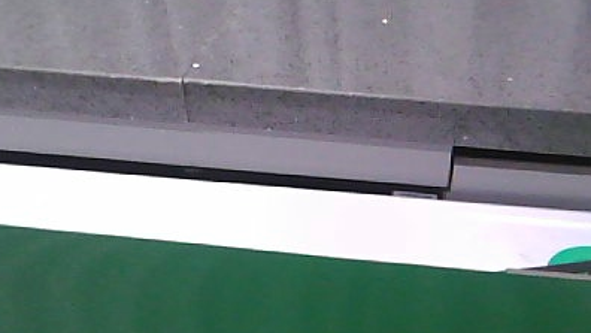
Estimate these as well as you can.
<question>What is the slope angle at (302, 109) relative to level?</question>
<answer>89°</answer>
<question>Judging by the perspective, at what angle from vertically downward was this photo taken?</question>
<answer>59°</answer>
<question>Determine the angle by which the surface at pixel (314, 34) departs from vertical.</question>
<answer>89°</answer>
